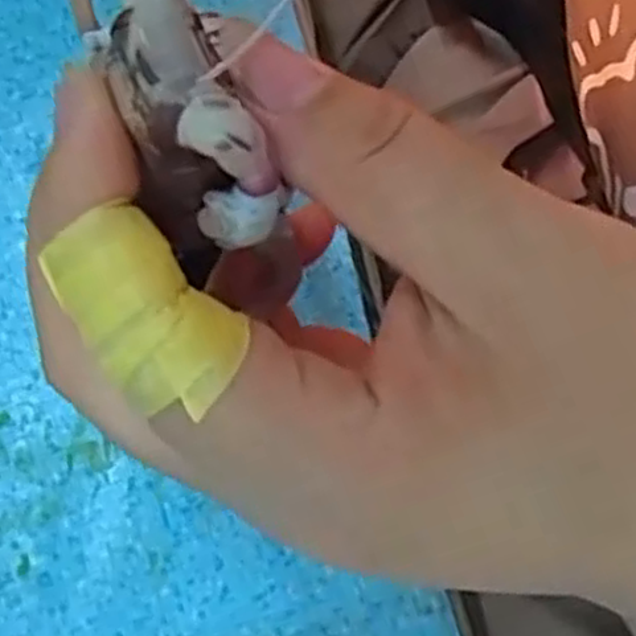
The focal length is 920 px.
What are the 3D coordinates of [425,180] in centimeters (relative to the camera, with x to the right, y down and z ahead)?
(1.5, -2.0, 13.6)

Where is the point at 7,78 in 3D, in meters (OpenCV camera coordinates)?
(-0.087, -0.067, 0.241)

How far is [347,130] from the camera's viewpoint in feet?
0.442

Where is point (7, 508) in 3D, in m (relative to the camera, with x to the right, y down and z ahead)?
(-0.077, 0.047, 0.223)

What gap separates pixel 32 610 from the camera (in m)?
0.220

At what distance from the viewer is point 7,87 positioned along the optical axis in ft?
0.790

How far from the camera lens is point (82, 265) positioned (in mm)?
120

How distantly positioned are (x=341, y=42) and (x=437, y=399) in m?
0.360

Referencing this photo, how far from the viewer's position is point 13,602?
0.720 ft

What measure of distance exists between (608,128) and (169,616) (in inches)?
6.92

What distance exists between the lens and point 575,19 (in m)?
0.276

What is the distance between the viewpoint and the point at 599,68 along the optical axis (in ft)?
0.882

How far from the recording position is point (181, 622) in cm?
22.3

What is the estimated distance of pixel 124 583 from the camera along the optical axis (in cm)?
22.3
